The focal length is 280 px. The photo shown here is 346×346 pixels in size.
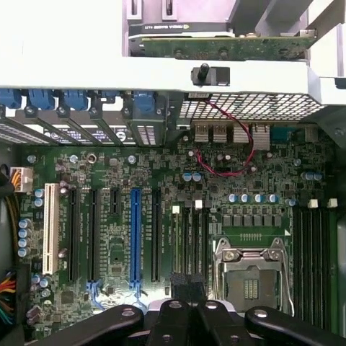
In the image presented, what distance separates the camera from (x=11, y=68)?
14.1 cm

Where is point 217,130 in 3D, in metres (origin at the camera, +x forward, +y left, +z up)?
(0.280, -0.044, 0.042)

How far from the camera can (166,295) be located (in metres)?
0.28

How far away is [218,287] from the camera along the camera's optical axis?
0.28 metres

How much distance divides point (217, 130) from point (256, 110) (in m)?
0.05

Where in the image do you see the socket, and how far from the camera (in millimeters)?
(251, 277), 286 millimeters

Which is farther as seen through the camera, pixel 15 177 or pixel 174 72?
pixel 15 177

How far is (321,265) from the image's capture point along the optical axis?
0.29m

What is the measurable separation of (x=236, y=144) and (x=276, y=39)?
97mm

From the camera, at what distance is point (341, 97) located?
16.2 cm

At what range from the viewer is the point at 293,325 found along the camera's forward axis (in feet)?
0.28

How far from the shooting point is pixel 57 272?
0.28 m

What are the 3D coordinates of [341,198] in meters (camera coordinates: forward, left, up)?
(0.290, -0.174, -0.026)

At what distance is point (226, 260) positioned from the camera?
0.28m

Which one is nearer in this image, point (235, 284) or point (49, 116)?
point (49, 116)

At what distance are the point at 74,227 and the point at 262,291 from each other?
199 mm

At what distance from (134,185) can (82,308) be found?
134 mm

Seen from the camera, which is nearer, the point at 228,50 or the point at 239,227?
the point at 228,50
